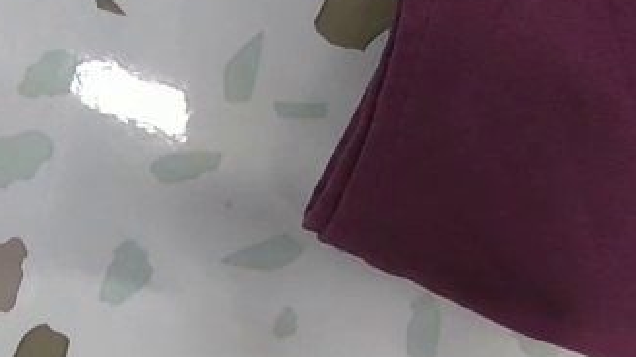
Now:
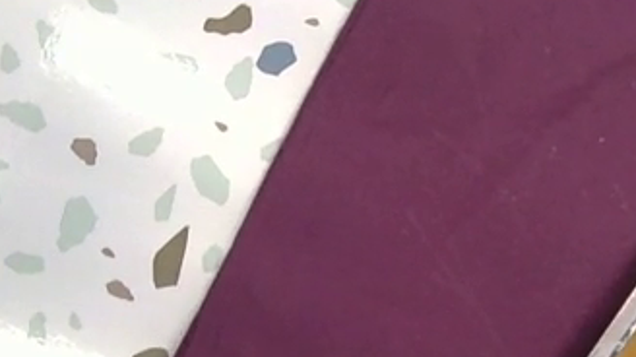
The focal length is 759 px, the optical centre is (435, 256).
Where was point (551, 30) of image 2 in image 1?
out of view
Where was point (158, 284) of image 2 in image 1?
out of view
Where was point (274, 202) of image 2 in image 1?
out of view
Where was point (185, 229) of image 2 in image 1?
out of view
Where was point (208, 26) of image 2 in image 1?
out of view
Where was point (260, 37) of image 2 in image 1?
out of view
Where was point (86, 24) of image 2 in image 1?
out of view
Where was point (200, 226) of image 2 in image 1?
out of view
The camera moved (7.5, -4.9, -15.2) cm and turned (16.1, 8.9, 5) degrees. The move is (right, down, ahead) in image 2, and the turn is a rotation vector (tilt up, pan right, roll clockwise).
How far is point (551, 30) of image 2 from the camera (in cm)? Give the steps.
In image 1: out of view, so can't triangulate
Estimated depth ≈ 32.3 cm
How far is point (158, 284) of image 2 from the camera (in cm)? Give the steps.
In image 1: out of view, so can't triangulate
Estimated depth ≈ 30.2 cm
